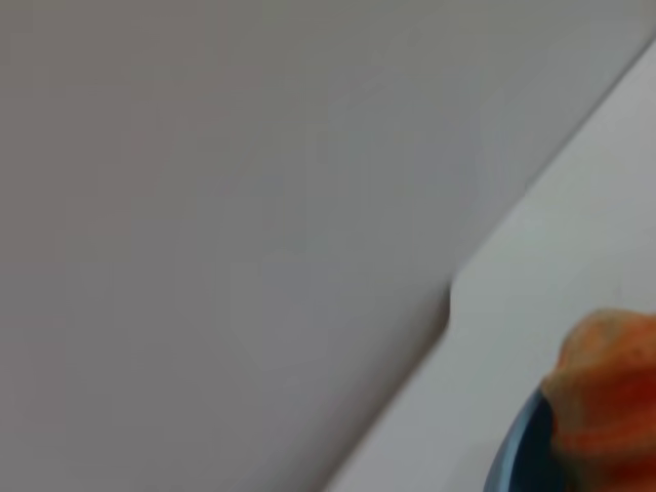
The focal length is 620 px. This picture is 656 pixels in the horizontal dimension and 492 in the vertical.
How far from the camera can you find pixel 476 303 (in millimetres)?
443

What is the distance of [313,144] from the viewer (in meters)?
0.310

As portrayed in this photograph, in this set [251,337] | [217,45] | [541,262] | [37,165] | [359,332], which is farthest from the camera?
[541,262]

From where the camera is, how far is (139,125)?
23.8cm

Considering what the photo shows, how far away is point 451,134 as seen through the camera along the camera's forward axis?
0.398 m

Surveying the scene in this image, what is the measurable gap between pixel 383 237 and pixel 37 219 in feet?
0.681

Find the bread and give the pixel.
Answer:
[604, 394]

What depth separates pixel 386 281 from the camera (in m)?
0.390

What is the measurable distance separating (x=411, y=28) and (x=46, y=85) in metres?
0.201

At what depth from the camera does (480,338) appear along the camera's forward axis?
1.376ft

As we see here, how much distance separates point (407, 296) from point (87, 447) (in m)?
0.222

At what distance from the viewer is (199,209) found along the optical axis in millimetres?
269

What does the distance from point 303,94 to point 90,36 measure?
0.350 feet

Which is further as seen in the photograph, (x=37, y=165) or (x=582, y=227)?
(x=582, y=227)

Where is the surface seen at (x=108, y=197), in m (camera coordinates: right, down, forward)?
(-0.080, -0.019, 0.237)

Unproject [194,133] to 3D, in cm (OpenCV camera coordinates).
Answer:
(-5.2, -4.7, 25.7)

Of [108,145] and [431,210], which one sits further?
[431,210]

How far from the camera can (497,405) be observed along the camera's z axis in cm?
38.1
